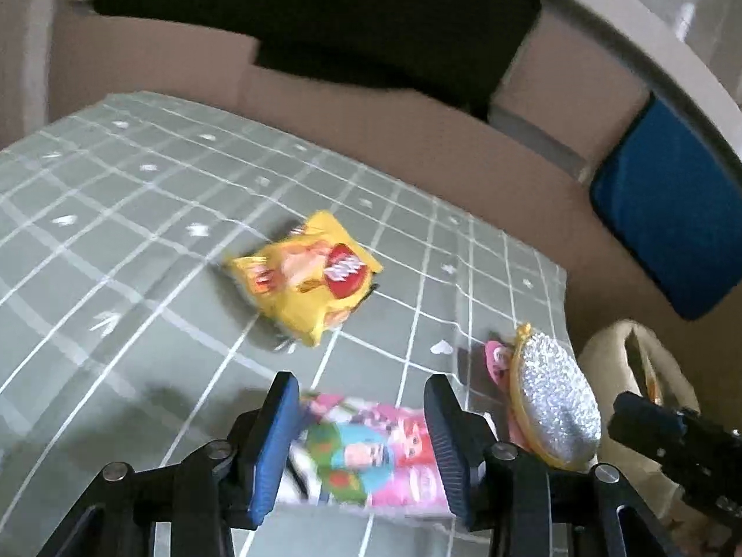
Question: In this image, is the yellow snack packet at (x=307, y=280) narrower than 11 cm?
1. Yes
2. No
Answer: 1.

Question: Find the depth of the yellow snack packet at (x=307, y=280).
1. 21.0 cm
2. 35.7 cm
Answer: 1.

